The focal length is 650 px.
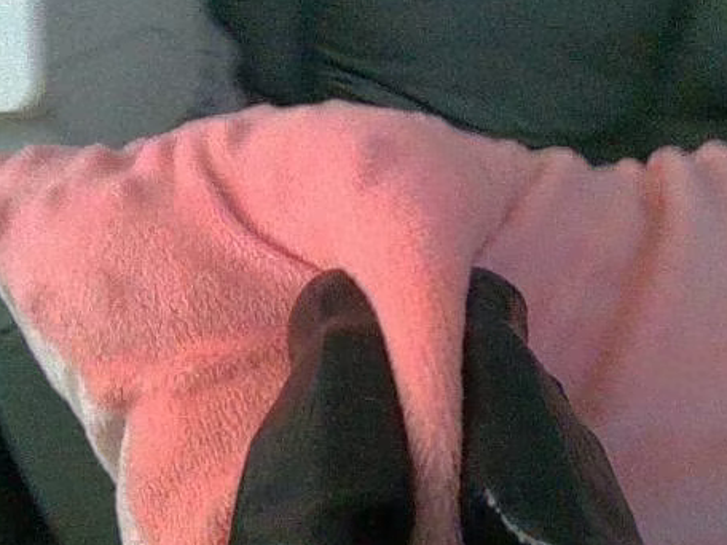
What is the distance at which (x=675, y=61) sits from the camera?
0.885 m

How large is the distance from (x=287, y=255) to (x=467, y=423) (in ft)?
0.197

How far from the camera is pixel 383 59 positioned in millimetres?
866

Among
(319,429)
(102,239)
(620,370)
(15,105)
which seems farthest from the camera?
(15,105)

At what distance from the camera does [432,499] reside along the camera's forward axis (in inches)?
2.37

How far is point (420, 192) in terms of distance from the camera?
3.81 inches

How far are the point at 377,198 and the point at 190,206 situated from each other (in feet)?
0.159

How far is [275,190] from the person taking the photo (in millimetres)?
123

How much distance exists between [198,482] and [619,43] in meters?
0.898

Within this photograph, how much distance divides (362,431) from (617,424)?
0.173ft

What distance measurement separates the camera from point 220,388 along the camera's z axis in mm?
105

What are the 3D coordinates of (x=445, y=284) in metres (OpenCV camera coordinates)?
(0.010, 0.002, 0.076)

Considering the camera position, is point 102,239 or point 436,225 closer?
point 436,225

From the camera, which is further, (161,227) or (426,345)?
(161,227)

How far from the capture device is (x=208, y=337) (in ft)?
0.366

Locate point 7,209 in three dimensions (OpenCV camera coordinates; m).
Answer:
(-0.079, -0.014, 0.143)

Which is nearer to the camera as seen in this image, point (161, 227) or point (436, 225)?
point (436, 225)

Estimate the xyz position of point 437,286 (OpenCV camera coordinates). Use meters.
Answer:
(0.008, 0.002, 0.075)

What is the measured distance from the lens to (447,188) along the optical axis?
3.95 inches

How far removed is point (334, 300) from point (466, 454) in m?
0.028

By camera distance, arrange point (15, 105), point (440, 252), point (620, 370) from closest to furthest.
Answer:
point (440, 252) < point (620, 370) < point (15, 105)

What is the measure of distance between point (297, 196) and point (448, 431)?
6.5 cm

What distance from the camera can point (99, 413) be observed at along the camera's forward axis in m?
0.115
